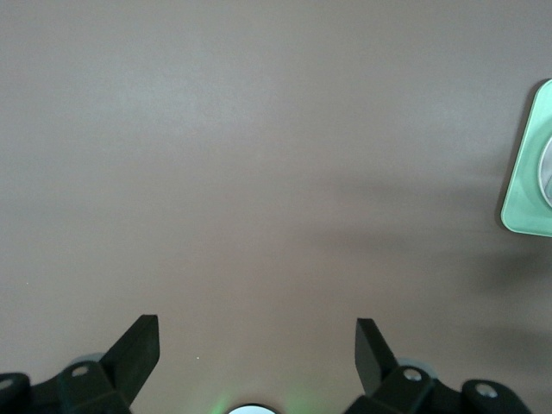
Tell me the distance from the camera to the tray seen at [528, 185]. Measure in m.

The camera sees the tray seen at [528, 185] at a depth of 0.582 meters.

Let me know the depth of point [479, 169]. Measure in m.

The distance from the camera to point [479, 169] is 0.586 meters.

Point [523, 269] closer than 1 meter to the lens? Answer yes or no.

yes

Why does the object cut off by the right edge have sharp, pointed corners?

It doesn't; the corner that can be seen is rounded.

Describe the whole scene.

A mostly bare, greyish-brown surface with a soft sheen fills the view. A mint-green object with a round, clear-looking part on it is partly visible at the right edge. Two black gripper fingers reach in from the bottom, with a bright white rounded shape between them at the lower edge.

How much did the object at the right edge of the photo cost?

Can't tell from the photo.

